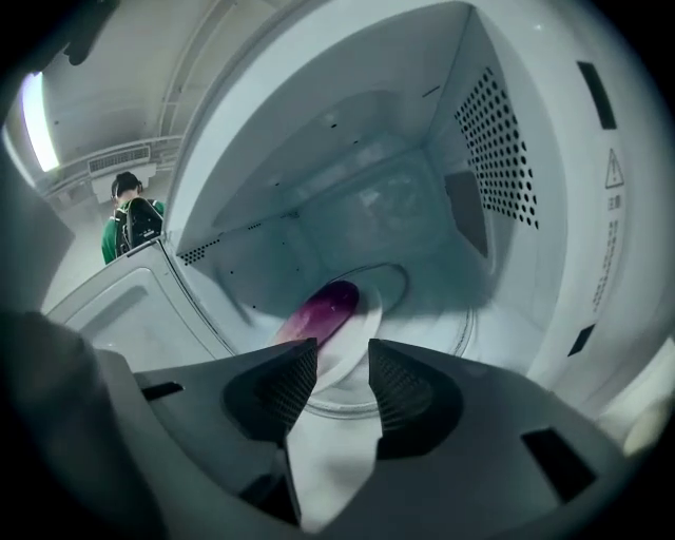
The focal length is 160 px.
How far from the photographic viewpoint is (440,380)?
0.05 meters

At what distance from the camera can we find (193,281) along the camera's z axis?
152 millimetres

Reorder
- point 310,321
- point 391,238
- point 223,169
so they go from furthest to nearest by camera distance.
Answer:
point 391,238, point 310,321, point 223,169

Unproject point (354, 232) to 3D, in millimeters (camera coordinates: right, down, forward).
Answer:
(29, -67, 316)

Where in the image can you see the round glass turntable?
[474,317]

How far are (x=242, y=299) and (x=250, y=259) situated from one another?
2.58 inches

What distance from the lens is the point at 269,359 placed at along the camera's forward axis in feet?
0.21

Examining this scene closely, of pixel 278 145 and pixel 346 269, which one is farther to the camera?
pixel 346 269

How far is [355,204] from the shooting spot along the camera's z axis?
11.30 inches

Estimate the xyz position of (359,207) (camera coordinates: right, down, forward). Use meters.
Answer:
(0.035, -0.110, 0.288)

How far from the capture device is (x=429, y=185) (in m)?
0.22

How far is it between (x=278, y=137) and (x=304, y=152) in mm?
76

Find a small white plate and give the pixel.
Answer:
[359, 322]

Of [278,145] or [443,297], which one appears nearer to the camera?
[278,145]

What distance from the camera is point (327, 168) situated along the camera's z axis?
0.697 feet

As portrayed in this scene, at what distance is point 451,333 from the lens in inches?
4.39

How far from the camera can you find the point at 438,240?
252mm

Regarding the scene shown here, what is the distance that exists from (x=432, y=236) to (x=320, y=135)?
237 mm

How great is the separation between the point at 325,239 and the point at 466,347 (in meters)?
0.31
